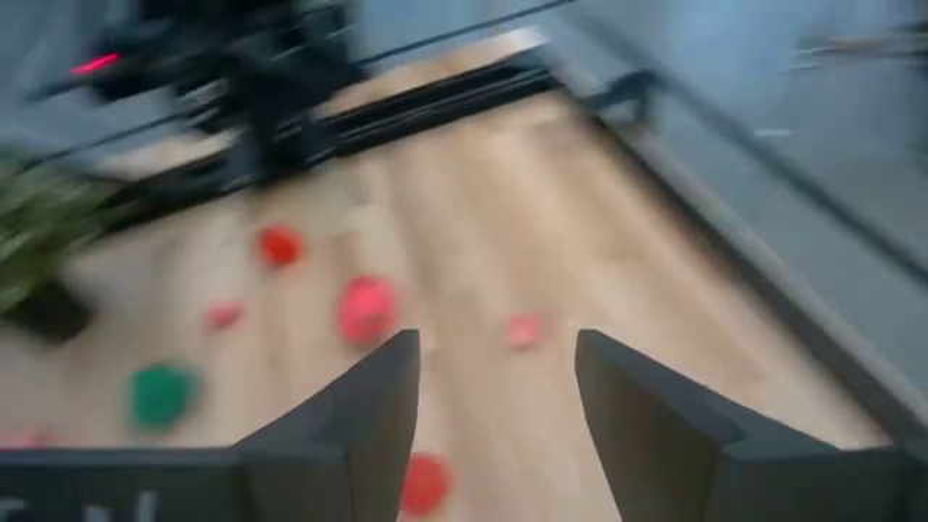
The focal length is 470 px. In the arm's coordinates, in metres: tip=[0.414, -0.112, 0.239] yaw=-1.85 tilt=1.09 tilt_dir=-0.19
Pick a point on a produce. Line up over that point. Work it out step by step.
Produce: at (367, 308)
Going straight down, the gripper lands: below the image
Error right in the image ≈ -0.124 m
Error up in the image ≈ 0.170 m
Image right, in the arm's axes = (cos(yaw), sin(yaw)) = (cos(-1.85), sin(-1.85)) = (-0.276, -0.961)
Image up, in the arm's axes = (-sin(yaw), cos(yaw)) = (0.961, -0.276)
Move = error right × image right + error up × image up = -0.124 × (-0.276, -0.961) + 0.170 × (0.961, -0.276) = (0.198, 0.072) m
Goal = tip + move = (0.414, -0.112) + (0.198, 0.072) = (0.612, -0.040) m
Distance to move = √(0.198² + 0.072²) = 0.211 m
Already lined up (within 0.02 m)? 0.211 ≥ 0.02, so no
